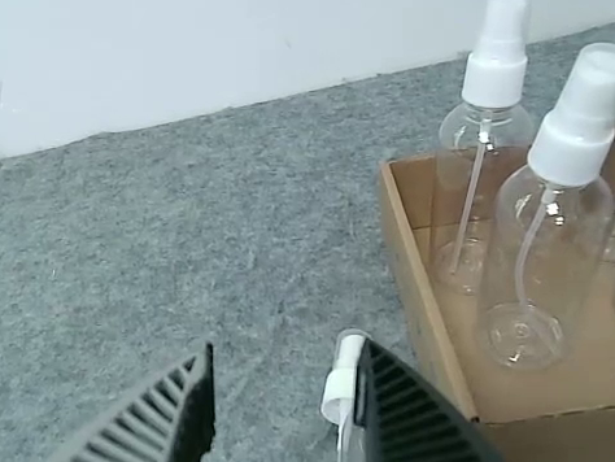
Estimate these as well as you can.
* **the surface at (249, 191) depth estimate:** 16.6 in
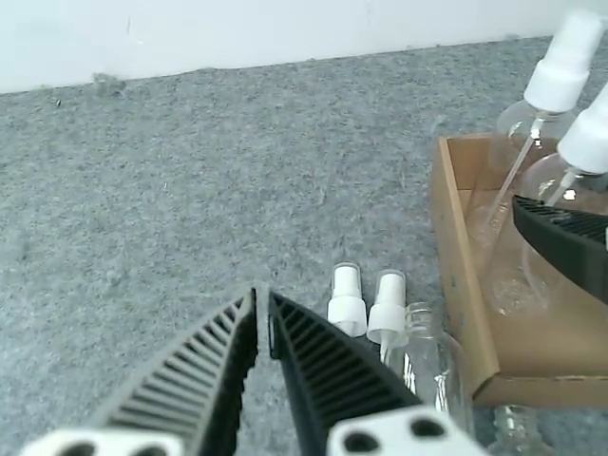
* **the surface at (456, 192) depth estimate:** 10.2 in
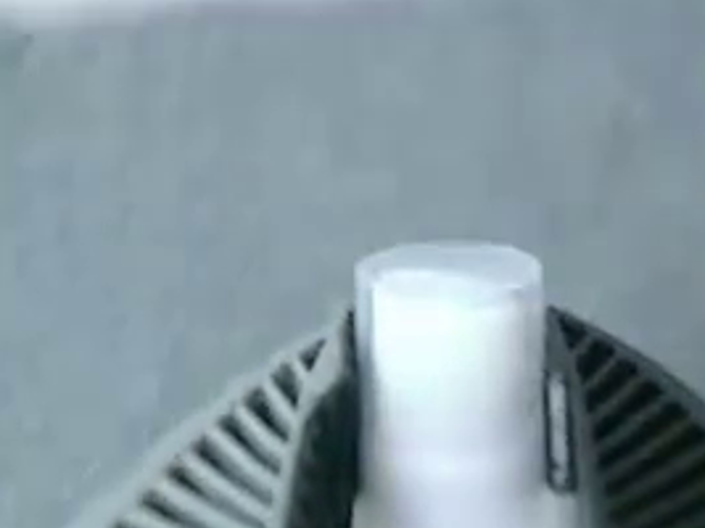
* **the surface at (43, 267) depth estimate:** 18.6 in
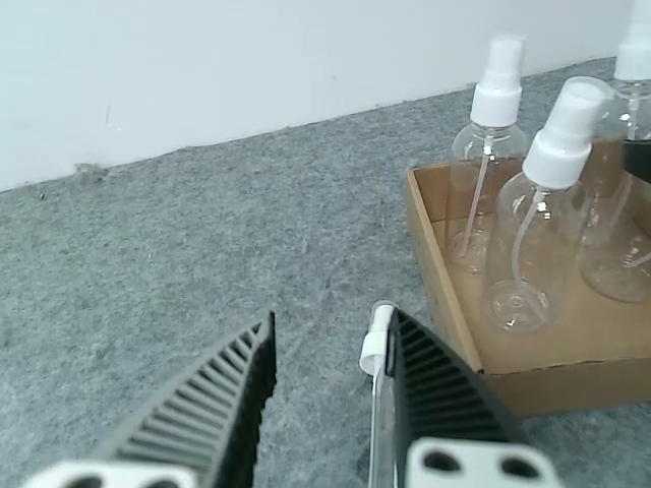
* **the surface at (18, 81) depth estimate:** 17.7 in
